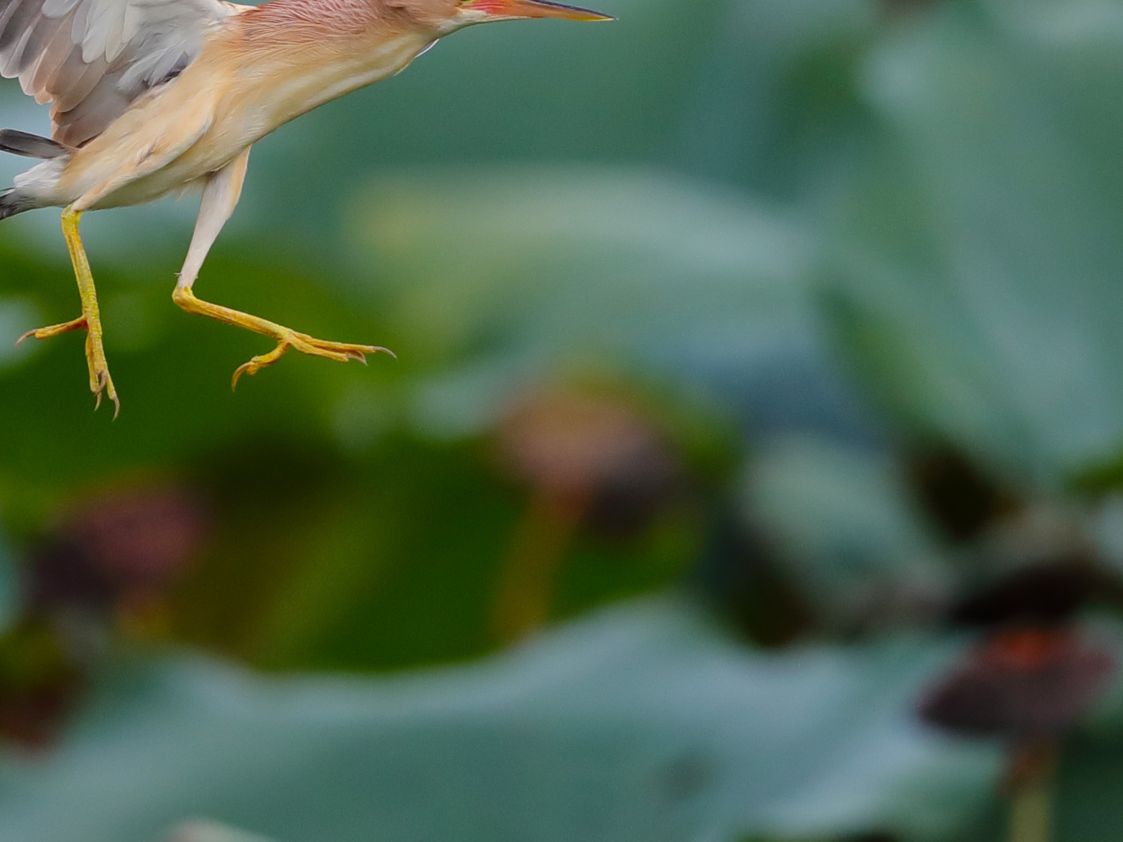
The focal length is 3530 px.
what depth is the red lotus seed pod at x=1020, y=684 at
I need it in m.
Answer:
1.58 m
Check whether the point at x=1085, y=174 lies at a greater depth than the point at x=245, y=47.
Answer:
yes
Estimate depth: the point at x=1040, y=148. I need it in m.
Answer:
2.14 m
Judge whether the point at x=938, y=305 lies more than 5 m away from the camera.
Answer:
no
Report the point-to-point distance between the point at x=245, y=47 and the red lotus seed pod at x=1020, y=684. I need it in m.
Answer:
0.70 m
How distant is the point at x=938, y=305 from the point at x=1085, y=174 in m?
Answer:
0.12 m
